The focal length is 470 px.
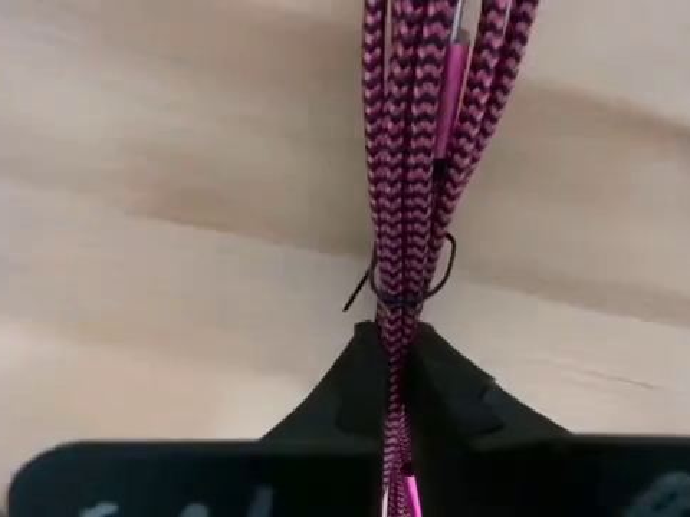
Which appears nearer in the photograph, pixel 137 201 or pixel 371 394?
pixel 371 394

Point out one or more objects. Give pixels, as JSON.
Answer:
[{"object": "black twist tie", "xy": [401, 302]}]

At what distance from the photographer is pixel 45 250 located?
0.394 ft

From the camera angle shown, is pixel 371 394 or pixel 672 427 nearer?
pixel 371 394

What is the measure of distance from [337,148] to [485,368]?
0.074 meters

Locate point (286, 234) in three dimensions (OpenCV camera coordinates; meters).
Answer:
(-0.014, -0.006, 0.112)

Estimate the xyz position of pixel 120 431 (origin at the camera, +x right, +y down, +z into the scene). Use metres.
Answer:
(-0.076, 0.059, 0.158)

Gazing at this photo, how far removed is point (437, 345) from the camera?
0.091 meters

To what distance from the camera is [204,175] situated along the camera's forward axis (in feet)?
0.348

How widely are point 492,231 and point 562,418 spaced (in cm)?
7.0

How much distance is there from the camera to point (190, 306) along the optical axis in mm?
126

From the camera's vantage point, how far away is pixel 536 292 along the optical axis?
11.6cm

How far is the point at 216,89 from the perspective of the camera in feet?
0.314

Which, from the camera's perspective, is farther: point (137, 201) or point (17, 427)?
point (17, 427)

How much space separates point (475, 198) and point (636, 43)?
41mm

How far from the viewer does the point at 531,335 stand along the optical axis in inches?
4.84

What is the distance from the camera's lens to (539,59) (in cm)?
8.8

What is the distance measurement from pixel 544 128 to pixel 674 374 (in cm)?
8.3
